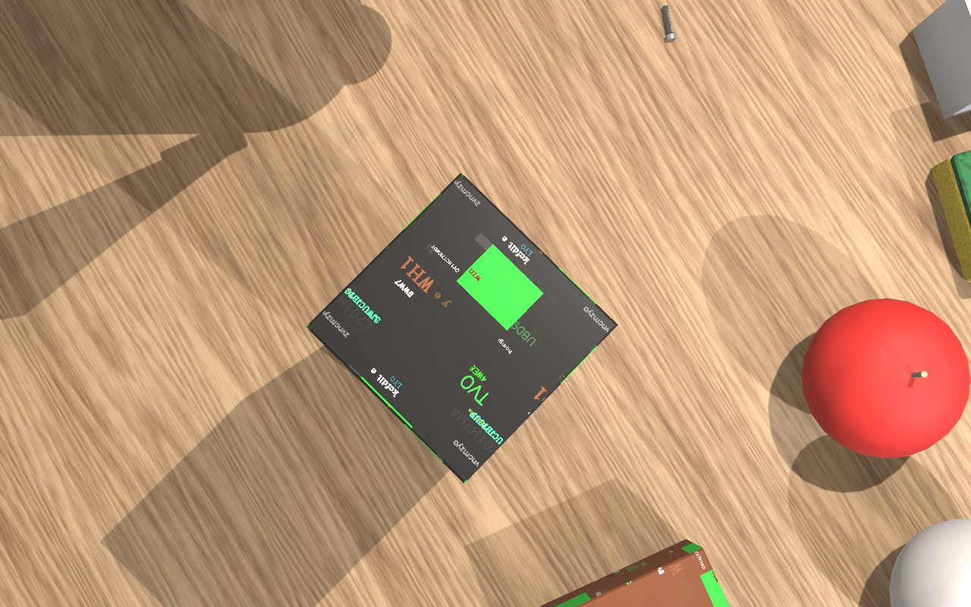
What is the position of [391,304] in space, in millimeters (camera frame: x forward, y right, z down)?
(344, -29, 0)

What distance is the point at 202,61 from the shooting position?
53.5cm

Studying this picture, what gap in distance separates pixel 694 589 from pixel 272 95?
297mm

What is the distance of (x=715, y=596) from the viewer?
0.482 m

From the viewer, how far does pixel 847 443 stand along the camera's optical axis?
0.488 metres

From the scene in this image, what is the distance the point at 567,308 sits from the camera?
34.5 cm

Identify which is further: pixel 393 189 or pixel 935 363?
pixel 393 189

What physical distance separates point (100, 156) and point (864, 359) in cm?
35.6

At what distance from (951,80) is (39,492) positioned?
1.515ft

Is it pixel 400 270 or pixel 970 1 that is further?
pixel 970 1

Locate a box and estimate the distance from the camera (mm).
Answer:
(462, 327), 344 mm

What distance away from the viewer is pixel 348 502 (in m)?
0.517

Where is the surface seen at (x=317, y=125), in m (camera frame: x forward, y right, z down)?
(0.534, -0.080, -0.084)

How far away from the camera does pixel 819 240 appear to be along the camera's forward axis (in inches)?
21.10

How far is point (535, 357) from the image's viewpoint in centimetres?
34.3

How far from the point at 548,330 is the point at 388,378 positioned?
0.167 feet

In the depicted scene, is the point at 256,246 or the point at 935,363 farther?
the point at 256,246

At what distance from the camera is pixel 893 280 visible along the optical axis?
21.07 inches
